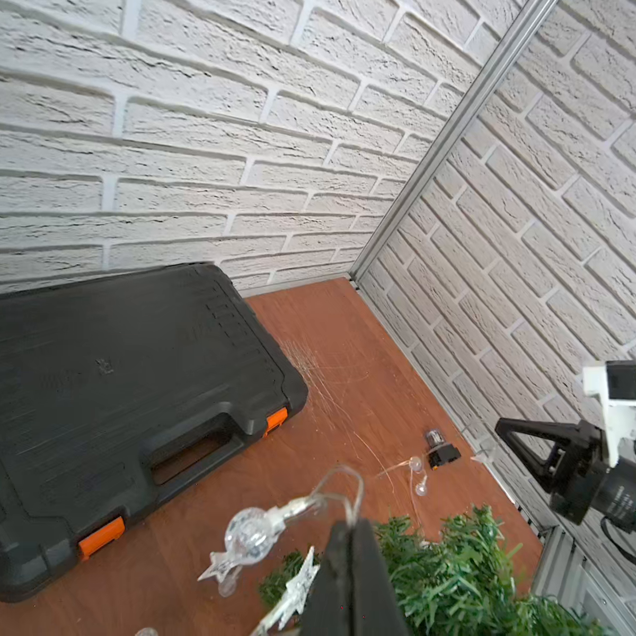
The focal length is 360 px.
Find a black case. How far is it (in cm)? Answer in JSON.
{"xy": [63, 385], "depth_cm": 38.2}
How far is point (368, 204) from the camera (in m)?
0.782
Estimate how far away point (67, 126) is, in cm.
34.9
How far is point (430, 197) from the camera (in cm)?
80.8
